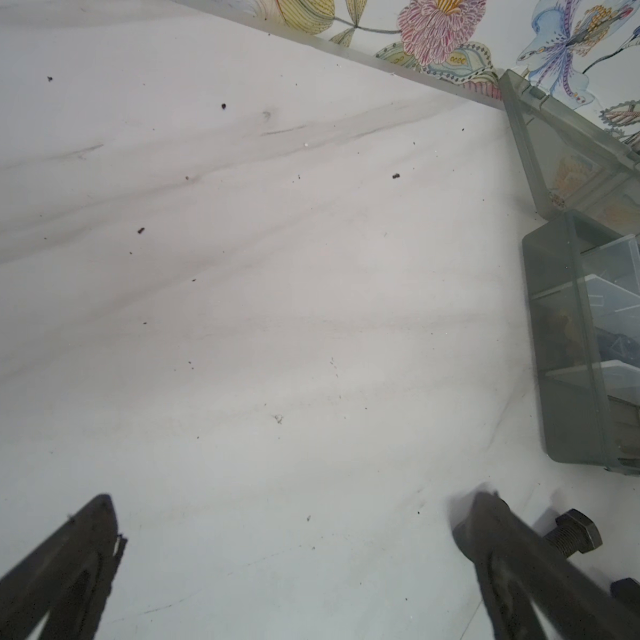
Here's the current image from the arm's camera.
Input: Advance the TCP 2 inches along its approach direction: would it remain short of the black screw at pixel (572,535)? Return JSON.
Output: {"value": true}
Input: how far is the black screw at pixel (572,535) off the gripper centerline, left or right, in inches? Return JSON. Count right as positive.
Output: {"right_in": 7.4}
